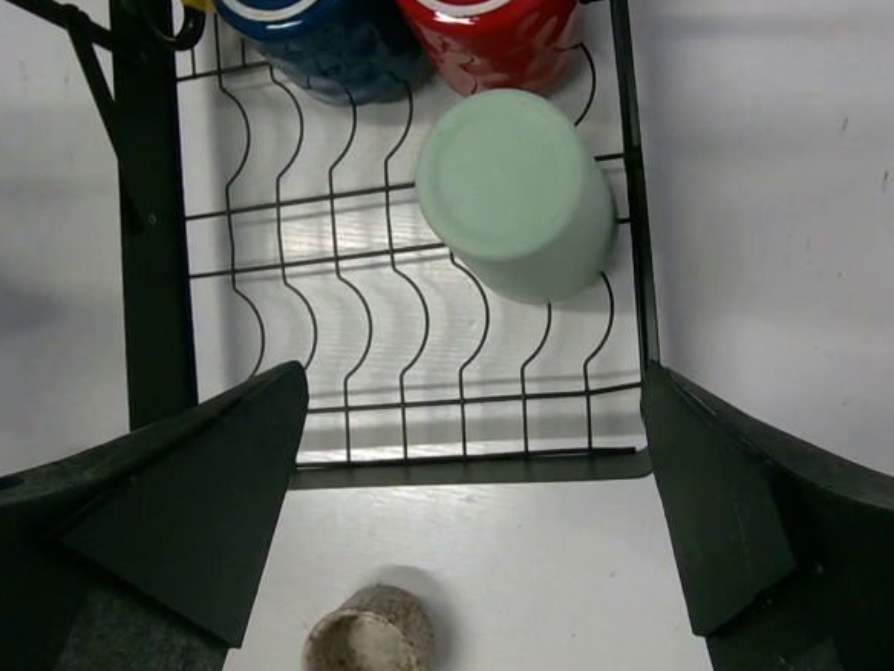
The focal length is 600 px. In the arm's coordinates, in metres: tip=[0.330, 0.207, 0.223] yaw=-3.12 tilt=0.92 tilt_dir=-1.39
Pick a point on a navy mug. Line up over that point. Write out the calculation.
Navy mug: at (313, 2)
Going straight down, the gripper lands at: (561, 347)
Offset right in the picture: about -0.099 m
Offset up in the picture: about 0.158 m
Picture right, in the arm's axes = (cos(yaw), sin(yaw)) = (cos(-3.12), sin(-3.12)) = (-1.000, -0.022)
Picture up, in the arm's axes = (-sin(yaw), cos(yaw)) = (0.022, -1.000)
Move = offset right * picture right + offset up * picture up = -0.099 * (-1.000, -0.022) + 0.158 * (0.022, -1.000) = (0.102, -0.156) m
Target = tip + move = (0.330, 0.207) + (0.102, -0.156) = (0.432, 0.051) m
Length of the move = sqrt(0.102^2 + (-0.156)^2) = 0.186 m
Lined up already (within 0.02 m)? 0.186 >= 0.02, so no
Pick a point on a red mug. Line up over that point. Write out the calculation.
Red mug: at (489, 5)
Going straight down, the gripper lands at: (561, 347)
Offset right in the picture: about -0.018 m
Offset up in the picture: about 0.148 m
Picture right, in the arm's axes = (cos(yaw), sin(yaw)) = (cos(-3.12), sin(-3.12)) = (-1.000, -0.022)
Picture up, in the arm's axes = (-sin(yaw), cos(yaw)) = (0.022, -1.000)
Move = offset right * picture right + offset up * picture up = -0.018 * (-1.000, -0.022) + 0.148 * (0.022, -1.000) = (0.021, -0.148) m
Target = tip + move = (0.330, 0.207) + (0.021, -0.148) = (0.351, 0.059) m
Length of the move = sqrt(0.021^2 + (-0.148)^2) = 0.149 m
Lined up already (within 0.02 m)? 0.149 >= 0.02, so no
